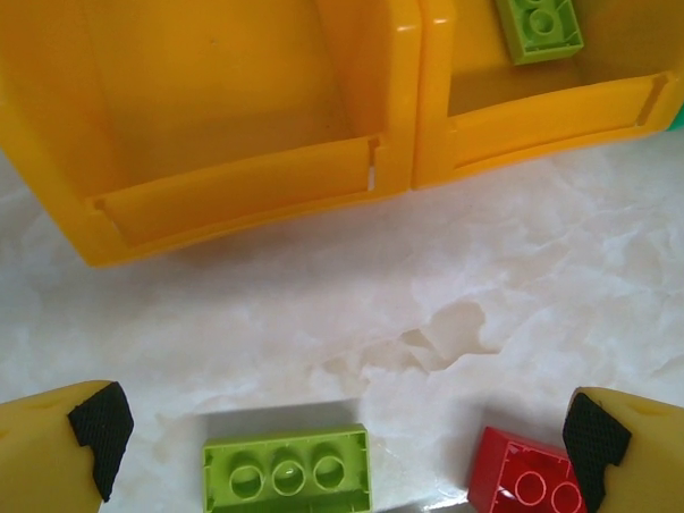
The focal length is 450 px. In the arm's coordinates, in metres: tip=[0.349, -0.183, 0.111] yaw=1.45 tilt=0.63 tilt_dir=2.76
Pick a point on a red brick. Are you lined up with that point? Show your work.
Red brick: at (529, 484)
Where the gripper would land, going straight down: (303, 359)
Error right in the picture ≈ 0.088 m
Error up in the picture ≈ -0.048 m
Picture right, in the arm's axes = (cos(yaw), sin(yaw)) = (cos(1.45), sin(1.45)) = (0.121, 0.993)
Picture up, in the arm's axes = (-sin(yaw), cos(yaw)) = (-0.993, 0.121)
Move = error right * picture right + error up * picture up = 0.088 * (0.121, 0.993) + (-0.048) * (-0.993, 0.121) = (0.058, 0.082) m
Target = tip + move = (0.349, -0.183) + (0.058, 0.082) = (0.407, -0.101) m
Distance to move = sqrt(0.058^2 + 0.082^2) = 0.100 m
Lined up (within 0.02 m)? 0.100 >= 0.02, so no
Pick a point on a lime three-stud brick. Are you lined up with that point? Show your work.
Lime three-stud brick: at (286, 470)
Where the gripper would land, going straight down: (303, 359)
Error right in the picture ≈ -0.007 m
Error up in the picture ≈ -0.041 m
Picture right, in the arm's axes = (cos(yaw), sin(yaw)) = (cos(1.45), sin(1.45)) = (0.121, 0.993)
Picture up, in the arm's axes = (-sin(yaw), cos(yaw)) = (-0.993, 0.121)
Move = error right * picture right + error up * picture up = -0.007 * (0.121, 0.993) + (-0.041) * (-0.993, 0.121) = (0.040, -0.012) m
Target = tip + move = (0.349, -0.183) + (0.040, -0.012) = (0.389, -0.195) m
Distance to move = sqrt(0.040^2 + (-0.012)^2) = 0.042 m
Lined up (within 0.02 m)? 0.042 >= 0.02, so no
